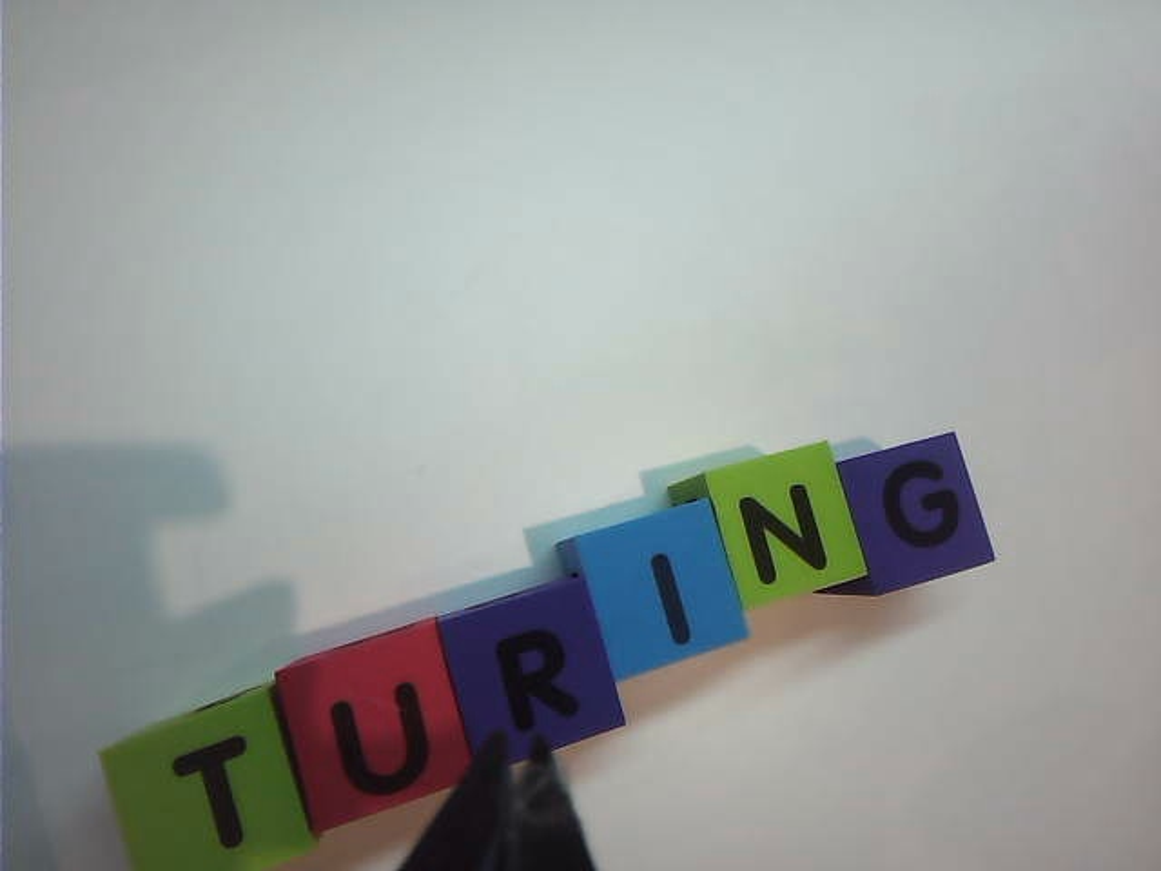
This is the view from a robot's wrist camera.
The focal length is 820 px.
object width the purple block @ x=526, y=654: 4.9 cm
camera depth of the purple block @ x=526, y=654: 26.9 cm
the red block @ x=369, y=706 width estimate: 5.0 cm
